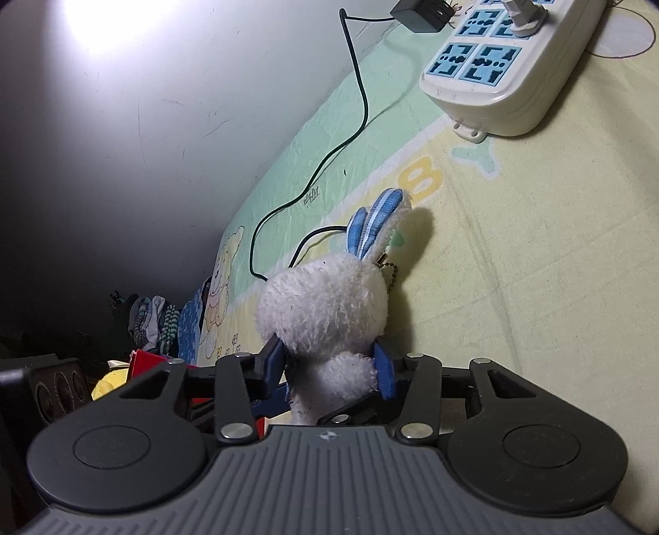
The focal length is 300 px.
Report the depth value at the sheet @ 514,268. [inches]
roughly 4.9 inches
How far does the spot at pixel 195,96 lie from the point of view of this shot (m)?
roughly 0.418 metres
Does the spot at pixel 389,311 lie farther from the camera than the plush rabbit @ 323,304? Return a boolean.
true
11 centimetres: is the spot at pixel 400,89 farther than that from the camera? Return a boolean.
true
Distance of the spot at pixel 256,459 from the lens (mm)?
roughly 47 millimetres
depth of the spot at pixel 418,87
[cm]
roughly 23.9 centimetres
